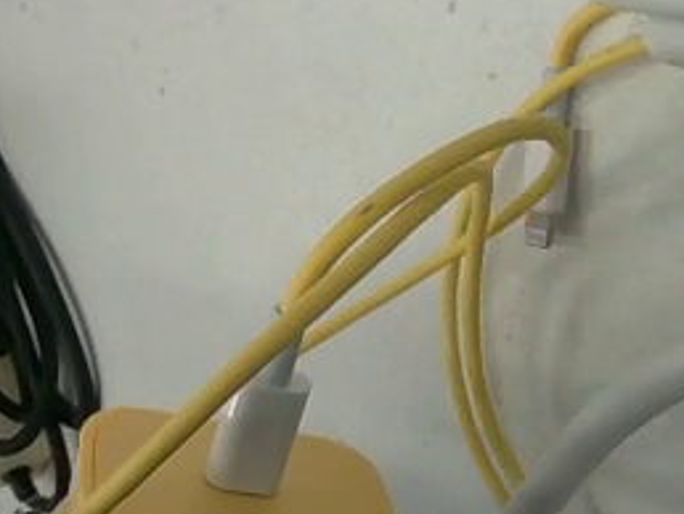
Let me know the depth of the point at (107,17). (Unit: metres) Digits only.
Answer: 0.323
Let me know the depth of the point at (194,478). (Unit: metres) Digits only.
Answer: 0.131
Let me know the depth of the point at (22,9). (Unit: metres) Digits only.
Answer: 0.374
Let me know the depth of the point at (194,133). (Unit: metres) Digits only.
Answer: 0.292
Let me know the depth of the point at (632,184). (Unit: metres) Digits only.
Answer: 0.181
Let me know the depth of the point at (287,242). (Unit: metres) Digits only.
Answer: 0.265
